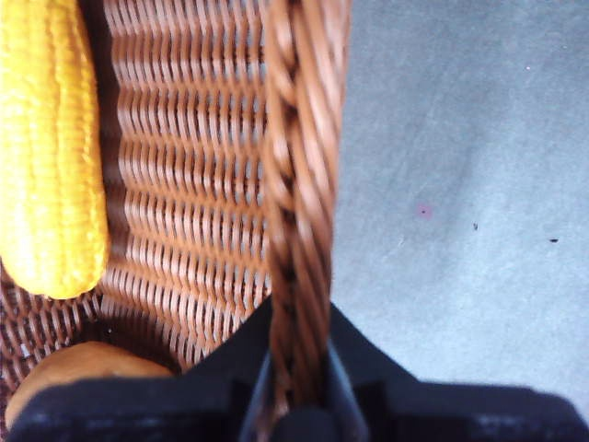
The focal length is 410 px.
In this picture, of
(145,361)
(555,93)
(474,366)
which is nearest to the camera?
(145,361)

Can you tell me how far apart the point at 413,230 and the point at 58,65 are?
0.238 metres

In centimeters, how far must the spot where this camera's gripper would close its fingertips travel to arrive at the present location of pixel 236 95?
9.2

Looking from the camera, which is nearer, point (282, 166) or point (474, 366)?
point (282, 166)

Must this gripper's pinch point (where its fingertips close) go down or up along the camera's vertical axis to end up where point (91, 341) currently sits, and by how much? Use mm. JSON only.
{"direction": "down", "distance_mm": 35}

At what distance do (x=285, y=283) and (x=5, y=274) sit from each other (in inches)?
7.58

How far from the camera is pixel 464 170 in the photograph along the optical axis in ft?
0.971

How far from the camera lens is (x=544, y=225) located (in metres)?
0.294

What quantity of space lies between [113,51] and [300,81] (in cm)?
14.7

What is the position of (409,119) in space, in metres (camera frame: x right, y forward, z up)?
(0.077, 0.296, 0.072)

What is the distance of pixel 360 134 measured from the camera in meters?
0.302

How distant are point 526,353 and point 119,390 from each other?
32.2 centimetres

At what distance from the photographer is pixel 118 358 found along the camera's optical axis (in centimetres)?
20.2

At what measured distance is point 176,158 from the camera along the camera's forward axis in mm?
182

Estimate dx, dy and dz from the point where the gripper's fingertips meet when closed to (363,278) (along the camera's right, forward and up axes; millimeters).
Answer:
(45, 191, -15)

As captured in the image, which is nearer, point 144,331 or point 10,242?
point 10,242

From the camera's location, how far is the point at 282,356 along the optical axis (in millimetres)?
91

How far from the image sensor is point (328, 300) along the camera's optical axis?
9.3cm

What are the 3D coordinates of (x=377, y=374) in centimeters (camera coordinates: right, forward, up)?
(1.5, 8.3, -3.1)

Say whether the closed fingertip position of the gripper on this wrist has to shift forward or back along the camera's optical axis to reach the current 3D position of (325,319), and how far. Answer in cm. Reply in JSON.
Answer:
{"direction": "back", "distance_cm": 3.1}

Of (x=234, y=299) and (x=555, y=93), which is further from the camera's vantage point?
(x=555, y=93)

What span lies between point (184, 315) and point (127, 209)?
0.059 meters

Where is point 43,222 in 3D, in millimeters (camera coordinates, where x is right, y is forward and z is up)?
(-114, 185, -1)

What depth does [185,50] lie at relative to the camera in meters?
0.171

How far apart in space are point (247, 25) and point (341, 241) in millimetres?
189

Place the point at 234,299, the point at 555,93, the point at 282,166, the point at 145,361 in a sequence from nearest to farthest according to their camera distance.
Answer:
the point at 282,166, the point at 234,299, the point at 145,361, the point at 555,93

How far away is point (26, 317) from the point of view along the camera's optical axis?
0.221 meters
